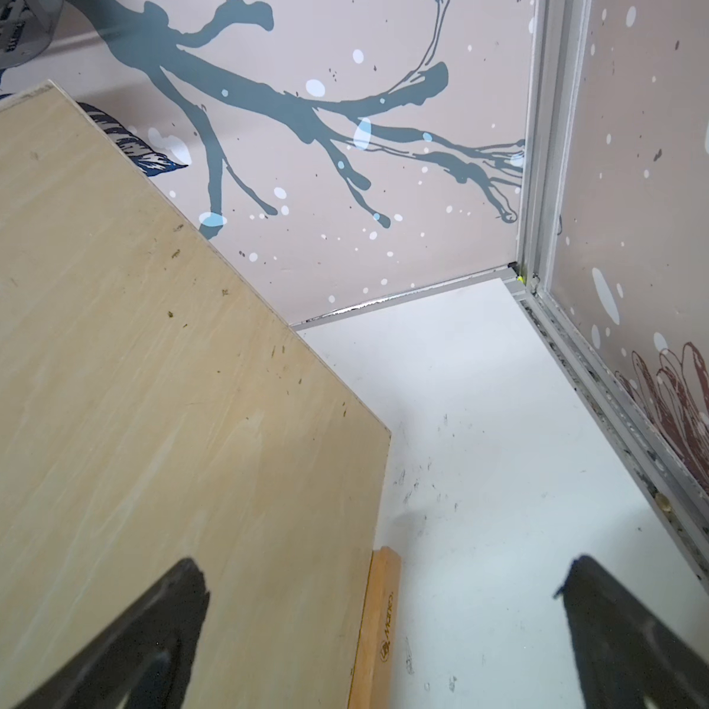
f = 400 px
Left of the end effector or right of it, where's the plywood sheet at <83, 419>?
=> left
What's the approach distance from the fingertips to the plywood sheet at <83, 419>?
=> 68mm
